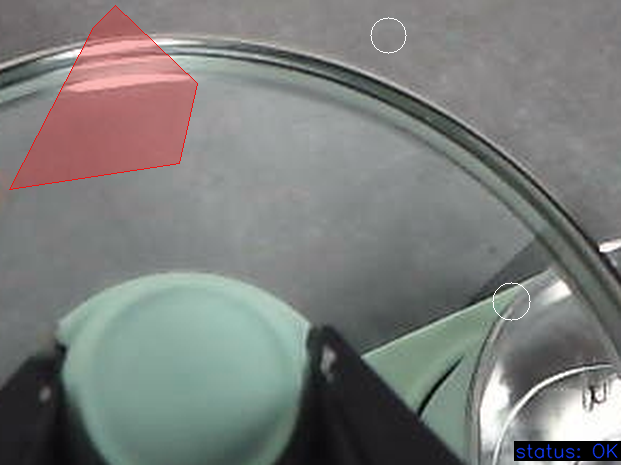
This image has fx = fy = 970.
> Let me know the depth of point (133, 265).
Looks like 0.184 m.
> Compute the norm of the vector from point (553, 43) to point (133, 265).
Around 0.401 m.
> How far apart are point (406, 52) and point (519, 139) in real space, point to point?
Roughly 0.073 m in a straight line.
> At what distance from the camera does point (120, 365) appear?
That's 0.108 m.
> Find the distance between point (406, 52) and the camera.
Close to 0.515 m.
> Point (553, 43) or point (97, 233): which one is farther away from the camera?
Point (553, 43) lies farther out.
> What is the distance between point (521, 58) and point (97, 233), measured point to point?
About 0.390 m apart.
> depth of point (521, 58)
Depth: 0.526 m.
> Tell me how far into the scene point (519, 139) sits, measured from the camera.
Estimated at 0.505 m.
